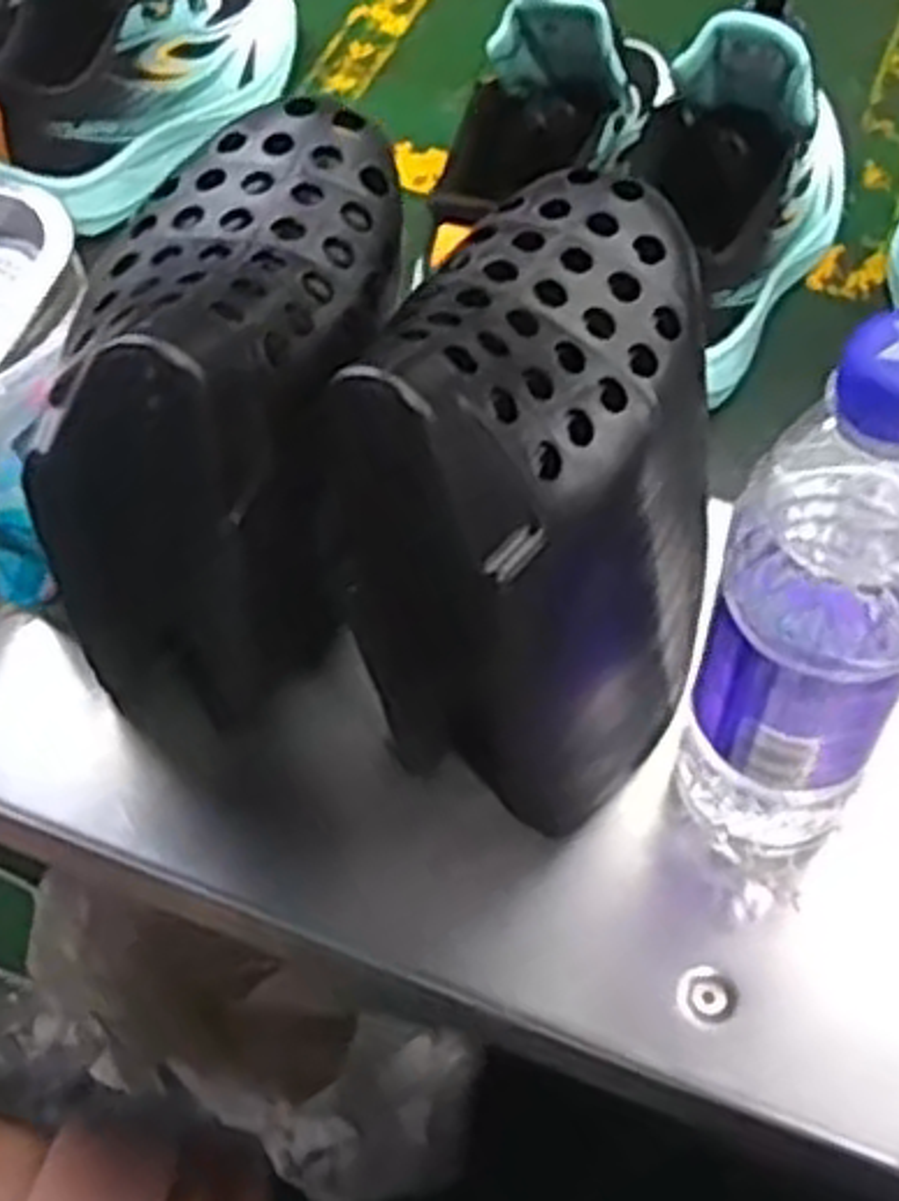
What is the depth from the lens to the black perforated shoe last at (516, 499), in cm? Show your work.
Edge pixels: (545, 175), (545, 836)
Actual span across the line of sight ≈ 22.0 cm
Apparent span = 836 - 175 = 661 px
Focal length ≈ 1350 px
Depth = focal length * actual span / apparent span = 1350 * 22.0 / 661 = 44.9 cm
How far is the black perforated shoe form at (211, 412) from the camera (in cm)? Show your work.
Edge pixels: (318, 95), (199, 714)
Actual span across the line of sight ≈ 21.7 cm
Apparent span = sqrt((318 - 199)^2 + (714 - 95)^2) = 630 px
Depth = focal length * actual span / apparent span = 1350 * 21.7 / 630 = 46.5 cm
